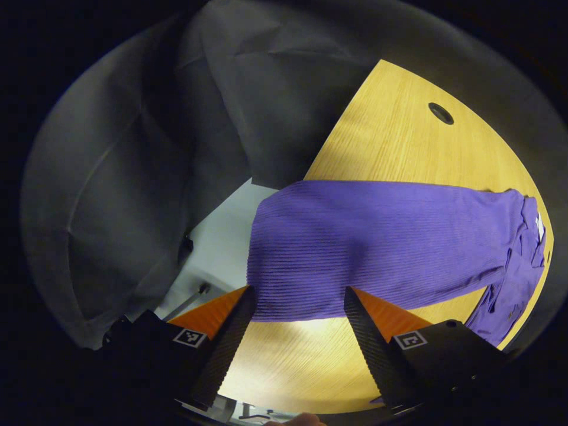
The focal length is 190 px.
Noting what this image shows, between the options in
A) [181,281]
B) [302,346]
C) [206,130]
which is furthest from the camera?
[181,281]

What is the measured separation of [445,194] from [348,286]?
0.166 m

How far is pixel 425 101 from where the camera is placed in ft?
0.695

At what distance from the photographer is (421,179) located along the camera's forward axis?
7.02 inches

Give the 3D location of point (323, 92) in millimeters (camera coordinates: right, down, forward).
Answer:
(107, -411, 451)

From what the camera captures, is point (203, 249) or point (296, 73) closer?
point (296, 73)

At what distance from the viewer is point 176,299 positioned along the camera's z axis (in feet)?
2.720

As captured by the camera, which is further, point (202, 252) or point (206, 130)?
point (202, 252)

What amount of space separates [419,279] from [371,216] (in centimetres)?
9.0

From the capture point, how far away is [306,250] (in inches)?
6.11

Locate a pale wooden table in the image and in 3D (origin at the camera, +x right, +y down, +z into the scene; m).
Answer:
[397,136], at (0.143, -0.114, 0.194)

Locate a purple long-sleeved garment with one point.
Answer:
(515, 278)

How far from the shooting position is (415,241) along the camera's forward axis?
15.2 centimetres

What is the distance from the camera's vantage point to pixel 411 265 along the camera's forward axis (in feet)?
0.478

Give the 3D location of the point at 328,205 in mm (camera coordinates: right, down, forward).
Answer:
(40, -8, 168)

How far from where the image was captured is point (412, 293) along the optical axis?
13.6 centimetres

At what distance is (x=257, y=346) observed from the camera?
144 mm

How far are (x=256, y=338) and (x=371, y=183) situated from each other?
0.208 m
